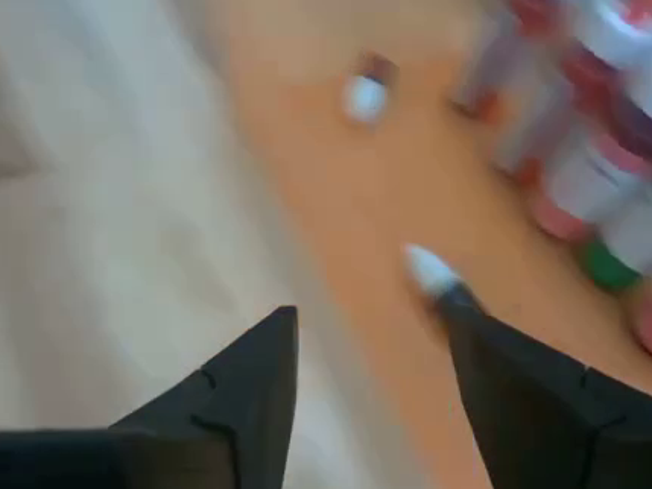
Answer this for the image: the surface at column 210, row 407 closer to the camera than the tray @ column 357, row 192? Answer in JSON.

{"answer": true}

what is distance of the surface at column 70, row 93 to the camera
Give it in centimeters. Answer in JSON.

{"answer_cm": 25.6}

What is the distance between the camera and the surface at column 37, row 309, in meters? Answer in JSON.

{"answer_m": 0.197}

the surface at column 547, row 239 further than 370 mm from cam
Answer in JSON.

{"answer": false}

